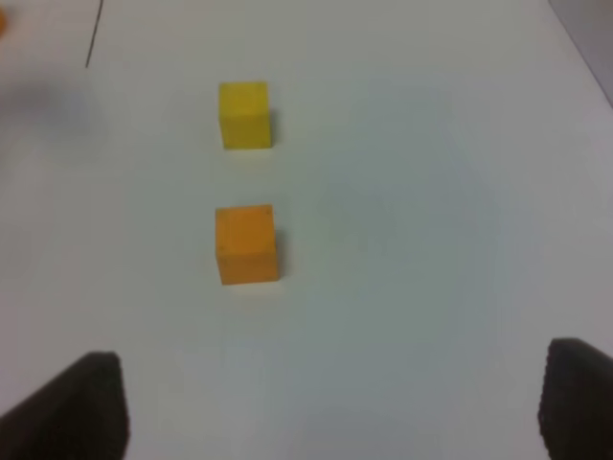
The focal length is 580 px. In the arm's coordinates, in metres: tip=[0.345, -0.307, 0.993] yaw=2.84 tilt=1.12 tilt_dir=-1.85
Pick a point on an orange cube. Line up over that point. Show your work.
Orange cube: at (246, 245)
Spot straight below the gripper: below the picture
Offset right in the picture ≈ -0.042 m
Offset up in the picture ≈ 0.189 m
Picture right, in the arm's axes = (cos(yaw), sin(yaw)) = (cos(2.84), sin(2.84)) = (-0.955, 0.297)
Picture up, in the arm's axes = (-sin(yaw), cos(yaw)) = (-0.297, -0.955)
Move = offset right × picture right + offset up × picture up = -0.042 × (-0.955, 0.297) + 0.189 × (-0.297, -0.955) = (-0.016, -0.193) m
Goal = tip + move = (0.345, -0.307) + (-0.016, -0.193) = (0.329, -0.500) m
Length of the move = √((-0.016)² + (-0.193)²) = 0.194 m
Lined up before moving (within 0.02 m)? 0.194 ≥ 0.02, so no
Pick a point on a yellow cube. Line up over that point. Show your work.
Yellow cube: at (244, 114)
Spot straight below the gripper: below the picture
Offset right in the picture ≈ -0.050 m
Offset up in the picture ≈ 0.318 m
Picture right, in the arm's axes = (cos(yaw), sin(yaw)) = (cos(2.84), sin(2.84)) = (-0.955, 0.297)
Picture up, in the arm's axes = (-sin(yaw), cos(yaw)) = (-0.297, -0.955)
Move = offset right × picture right + offset up × picture up = -0.050 × (-0.955, 0.297) + 0.318 × (-0.297, -0.955) = (-0.047, -0.319) m
Goal = tip + move = (0.345, -0.307) + (-0.047, -0.319) = (0.298, -0.626) m
Length of the move = √((-0.047)² + (-0.319)²) = 0.322 m
Lined up before moving (within 0.02 m)? 0.322 ≥ 0.02, so no
